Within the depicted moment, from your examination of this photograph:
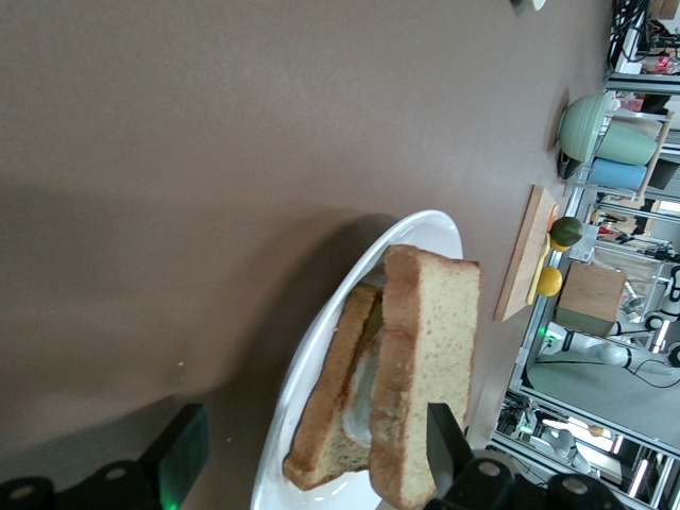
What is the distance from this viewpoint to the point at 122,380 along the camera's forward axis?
13.0 cm

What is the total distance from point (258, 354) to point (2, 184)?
117 mm

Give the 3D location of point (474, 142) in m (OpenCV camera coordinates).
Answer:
(0.114, -0.101, 0.357)

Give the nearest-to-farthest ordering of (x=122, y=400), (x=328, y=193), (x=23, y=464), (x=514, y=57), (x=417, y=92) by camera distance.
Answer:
(x=23, y=464) → (x=122, y=400) → (x=328, y=193) → (x=417, y=92) → (x=514, y=57)

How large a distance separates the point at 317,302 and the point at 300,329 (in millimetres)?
17

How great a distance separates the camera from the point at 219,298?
0.508 feet

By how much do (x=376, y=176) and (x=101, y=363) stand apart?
0.160m

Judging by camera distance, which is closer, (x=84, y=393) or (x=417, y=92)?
(x=84, y=393)

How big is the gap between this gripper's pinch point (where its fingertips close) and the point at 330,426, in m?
0.059

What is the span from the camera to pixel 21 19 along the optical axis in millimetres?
86

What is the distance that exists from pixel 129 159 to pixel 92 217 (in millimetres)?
18

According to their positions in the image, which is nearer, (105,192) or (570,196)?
(105,192)

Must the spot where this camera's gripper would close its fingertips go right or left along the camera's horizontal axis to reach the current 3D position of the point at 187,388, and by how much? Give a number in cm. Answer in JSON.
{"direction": "left", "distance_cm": 4.8}

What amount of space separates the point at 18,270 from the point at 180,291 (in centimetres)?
4.8

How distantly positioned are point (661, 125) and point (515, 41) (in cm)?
80.9

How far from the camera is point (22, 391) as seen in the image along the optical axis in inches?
4.17

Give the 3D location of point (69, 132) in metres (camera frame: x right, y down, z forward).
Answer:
(-0.066, -0.031, 0.098)

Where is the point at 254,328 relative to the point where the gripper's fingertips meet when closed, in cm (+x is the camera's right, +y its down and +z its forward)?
(-2.8, -3.3, 1.2)

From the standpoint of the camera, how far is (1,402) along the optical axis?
0.336 feet

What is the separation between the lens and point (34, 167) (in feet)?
0.310

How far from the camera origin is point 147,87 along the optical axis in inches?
4.36

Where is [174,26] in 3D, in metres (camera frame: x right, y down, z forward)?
(-0.047, -0.064, 0.113)

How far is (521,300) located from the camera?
833 millimetres

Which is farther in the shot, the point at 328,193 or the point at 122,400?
the point at 328,193

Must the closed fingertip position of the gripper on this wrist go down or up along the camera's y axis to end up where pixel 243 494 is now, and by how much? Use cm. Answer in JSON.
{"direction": "down", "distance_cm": 5.6}

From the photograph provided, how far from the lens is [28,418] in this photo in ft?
0.357

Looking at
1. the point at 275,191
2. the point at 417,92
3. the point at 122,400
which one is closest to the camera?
the point at 122,400
